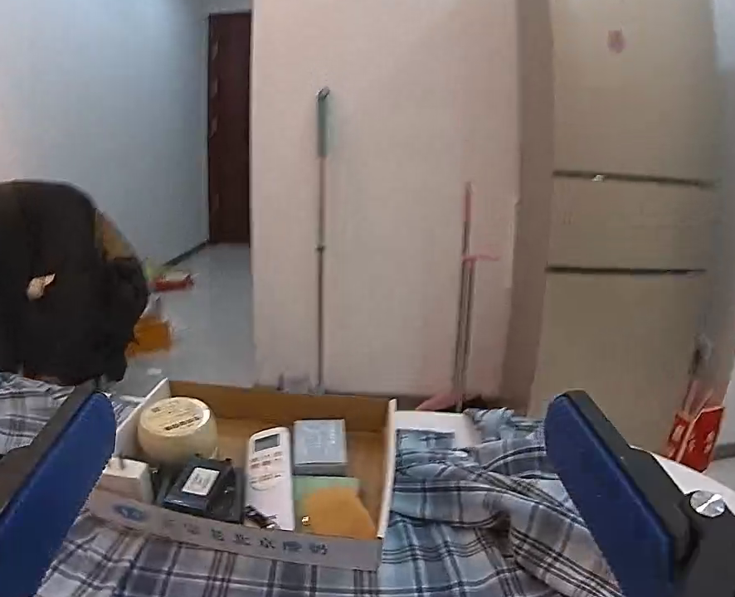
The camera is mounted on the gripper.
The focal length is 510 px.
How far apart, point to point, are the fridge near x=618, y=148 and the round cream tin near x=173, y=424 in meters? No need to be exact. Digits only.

1.2

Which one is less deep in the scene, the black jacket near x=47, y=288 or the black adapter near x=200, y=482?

black adapter

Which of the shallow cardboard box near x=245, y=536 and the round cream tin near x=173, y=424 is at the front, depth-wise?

shallow cardboard box

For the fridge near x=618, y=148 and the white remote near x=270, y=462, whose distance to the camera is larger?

fridge

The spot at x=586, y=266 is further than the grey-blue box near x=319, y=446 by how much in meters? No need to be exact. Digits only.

0.8

